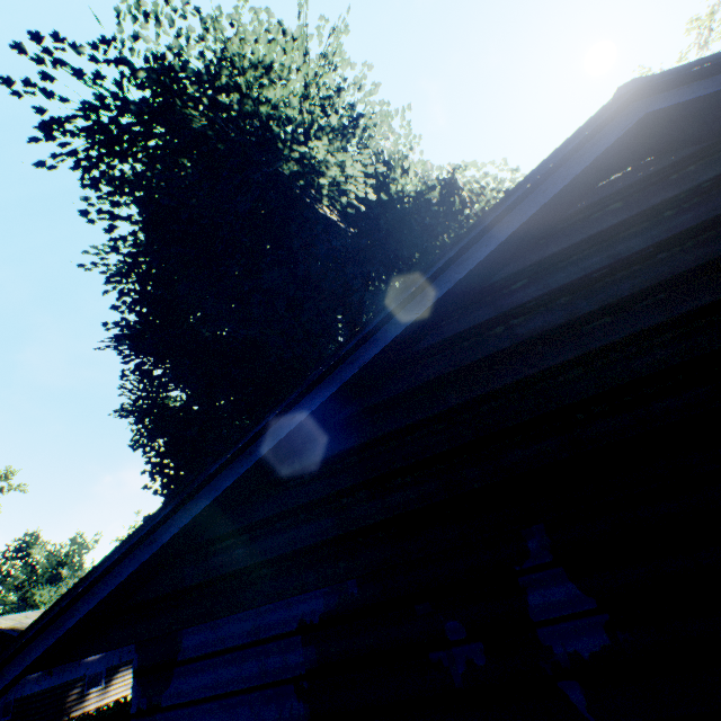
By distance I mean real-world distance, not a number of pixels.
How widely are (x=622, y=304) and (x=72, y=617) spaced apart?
4620 mm

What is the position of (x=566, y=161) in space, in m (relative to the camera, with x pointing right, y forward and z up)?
(1.38, 2.42, 1.34)

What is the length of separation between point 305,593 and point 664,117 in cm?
404

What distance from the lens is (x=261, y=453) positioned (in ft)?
8.48

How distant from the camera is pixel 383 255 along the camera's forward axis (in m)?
16.2

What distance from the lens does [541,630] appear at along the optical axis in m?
2.00

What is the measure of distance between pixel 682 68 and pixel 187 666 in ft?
17.6

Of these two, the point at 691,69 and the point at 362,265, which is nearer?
the point at 691,69

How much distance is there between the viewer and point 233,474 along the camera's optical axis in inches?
103

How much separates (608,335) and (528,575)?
1605mm

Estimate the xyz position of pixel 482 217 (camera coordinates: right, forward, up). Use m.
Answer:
(0.83, 2.44, 0.97)

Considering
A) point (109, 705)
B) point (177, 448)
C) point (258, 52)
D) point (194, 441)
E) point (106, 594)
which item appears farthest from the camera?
point (194, 441)

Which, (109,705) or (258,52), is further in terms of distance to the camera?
(109,705)

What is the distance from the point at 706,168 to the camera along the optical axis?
254 centimetres

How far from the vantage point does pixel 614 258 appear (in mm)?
2578

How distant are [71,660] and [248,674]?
78.4 inches

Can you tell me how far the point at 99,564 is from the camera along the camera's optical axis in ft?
8.92

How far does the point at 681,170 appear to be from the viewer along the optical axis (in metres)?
2.61

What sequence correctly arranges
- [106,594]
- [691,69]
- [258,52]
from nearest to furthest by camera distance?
[691,69] < [106,594] < [258,52]

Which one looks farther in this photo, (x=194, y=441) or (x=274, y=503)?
(x=194, y=441)

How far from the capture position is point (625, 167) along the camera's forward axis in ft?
9.18

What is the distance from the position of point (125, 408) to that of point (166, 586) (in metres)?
26.2

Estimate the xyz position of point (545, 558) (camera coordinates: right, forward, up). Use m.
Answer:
(1.08, 2.11, -1.16)
